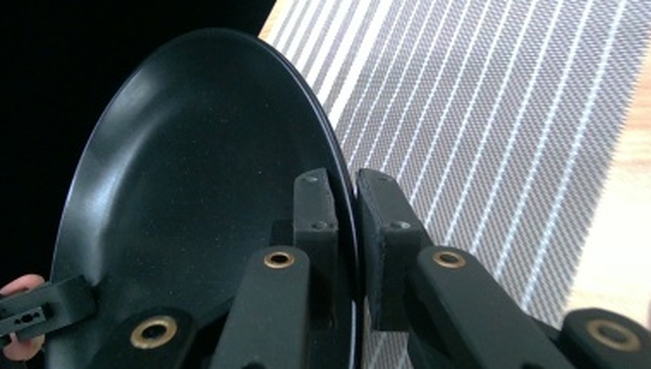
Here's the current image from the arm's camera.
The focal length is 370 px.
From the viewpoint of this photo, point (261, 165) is 15.7 centimeters away.
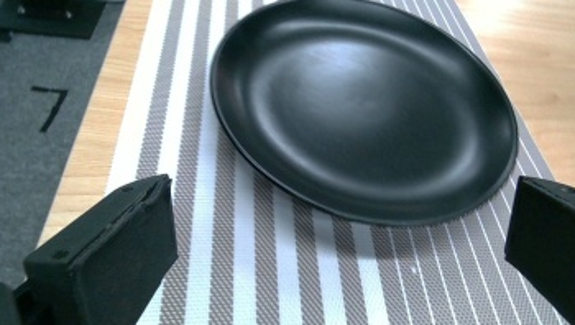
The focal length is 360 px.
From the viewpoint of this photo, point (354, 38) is 30.1 centimeters away.
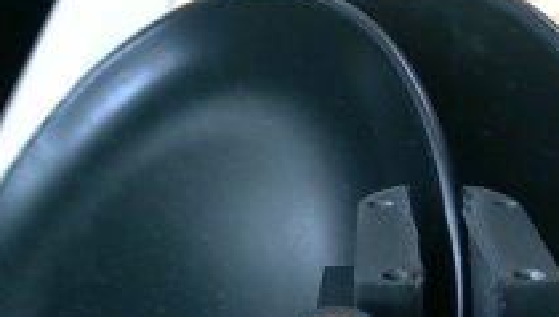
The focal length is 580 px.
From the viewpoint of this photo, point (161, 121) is 22.1 centimeters away.
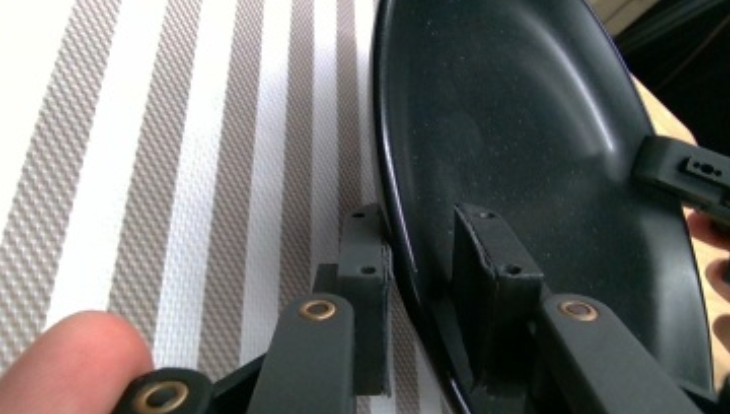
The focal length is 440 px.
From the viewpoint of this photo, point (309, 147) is 16.4 centimeters away.
